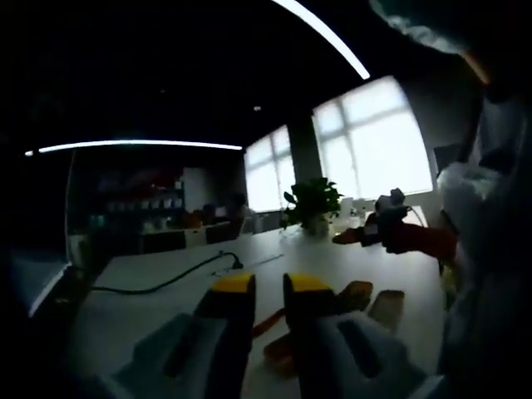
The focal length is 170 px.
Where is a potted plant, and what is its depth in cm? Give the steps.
Position in the image: (312, 199)
Opposite edges: (288, 202), (339, 208)
Size in the image = √((339 - 288)² + (208 - 202)²) = 51 px
True size ≈ 34.3 cm
Distance = focal length × true size / size in the image = 170 × 34.3 / 51 = 114.3 cm
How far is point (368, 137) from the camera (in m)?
2.167
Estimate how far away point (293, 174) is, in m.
3.351
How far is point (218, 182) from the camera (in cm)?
525.1
